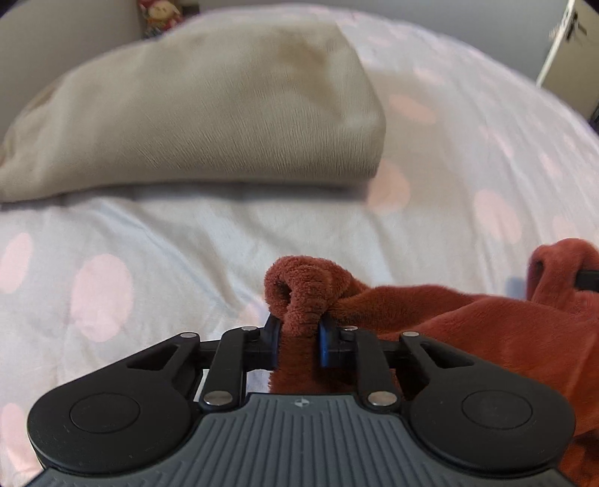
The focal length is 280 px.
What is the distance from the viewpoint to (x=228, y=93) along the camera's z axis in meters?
0.22

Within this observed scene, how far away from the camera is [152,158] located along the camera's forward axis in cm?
20.6

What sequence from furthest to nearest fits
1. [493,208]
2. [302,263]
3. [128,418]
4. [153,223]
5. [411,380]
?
[493,208] > [153,223] > [302,263] > [411,380] > [128,418]

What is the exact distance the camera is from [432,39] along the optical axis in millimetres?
638

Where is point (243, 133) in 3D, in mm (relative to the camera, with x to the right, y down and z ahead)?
(-46, -97, 211)

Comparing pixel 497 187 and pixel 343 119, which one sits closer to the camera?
pixel 343 119

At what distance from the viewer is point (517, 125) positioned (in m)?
0.40

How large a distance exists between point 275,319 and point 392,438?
8.4 cm

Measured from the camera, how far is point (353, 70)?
273 millimetres

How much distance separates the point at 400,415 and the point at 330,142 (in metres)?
0.20

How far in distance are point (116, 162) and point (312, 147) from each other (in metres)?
0.17

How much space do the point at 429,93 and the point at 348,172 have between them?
0.32m

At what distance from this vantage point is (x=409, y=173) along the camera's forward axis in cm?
27.4

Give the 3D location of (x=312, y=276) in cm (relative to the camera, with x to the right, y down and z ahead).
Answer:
(0.6, 1.1, 12.6)

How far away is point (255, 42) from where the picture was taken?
0.26 metres

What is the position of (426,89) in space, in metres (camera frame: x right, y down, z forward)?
(0.223, -0.285, 0.396)

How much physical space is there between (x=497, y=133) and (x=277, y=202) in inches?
15.98

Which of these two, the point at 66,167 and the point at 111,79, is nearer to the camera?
the point at 66,167

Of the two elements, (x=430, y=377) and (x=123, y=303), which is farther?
(x=123, y=303)

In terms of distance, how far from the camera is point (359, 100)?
248mm

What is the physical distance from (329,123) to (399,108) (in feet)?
0.63

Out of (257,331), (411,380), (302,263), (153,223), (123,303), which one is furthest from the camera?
(153,223)

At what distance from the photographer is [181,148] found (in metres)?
0.21
